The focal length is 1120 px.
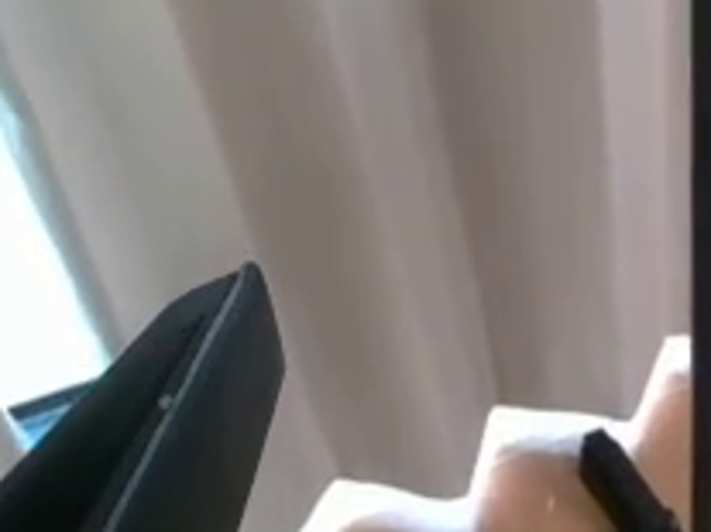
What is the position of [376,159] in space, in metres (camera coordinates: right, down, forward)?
(0.017, -0.071, 0.772)

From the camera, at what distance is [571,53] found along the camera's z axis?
0.785 metres

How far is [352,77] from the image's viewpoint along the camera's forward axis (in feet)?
2.399

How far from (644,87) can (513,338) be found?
270mm

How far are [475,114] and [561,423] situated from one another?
34.5 cm

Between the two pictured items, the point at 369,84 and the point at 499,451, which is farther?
the point at 499,451

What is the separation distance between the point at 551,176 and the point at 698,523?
28.6 centimetres

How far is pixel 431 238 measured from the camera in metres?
0.858

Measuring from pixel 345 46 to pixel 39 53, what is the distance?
6.73 inches

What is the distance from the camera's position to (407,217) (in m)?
0.821

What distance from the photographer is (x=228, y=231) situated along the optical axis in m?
0.808

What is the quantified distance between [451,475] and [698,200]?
438 mm

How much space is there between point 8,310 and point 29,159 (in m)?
0.178

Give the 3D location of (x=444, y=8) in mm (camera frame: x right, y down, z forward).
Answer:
(64, -176, 790)

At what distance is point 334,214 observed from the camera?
80.1 centimetres

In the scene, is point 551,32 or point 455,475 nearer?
point 551,32

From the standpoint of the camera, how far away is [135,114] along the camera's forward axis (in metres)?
0.726

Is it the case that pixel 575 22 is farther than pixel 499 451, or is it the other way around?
pixel 499 451

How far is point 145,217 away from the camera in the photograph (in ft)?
2.476

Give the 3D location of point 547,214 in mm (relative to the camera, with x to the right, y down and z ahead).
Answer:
(152, -42, 885)

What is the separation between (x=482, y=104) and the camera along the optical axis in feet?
2.748
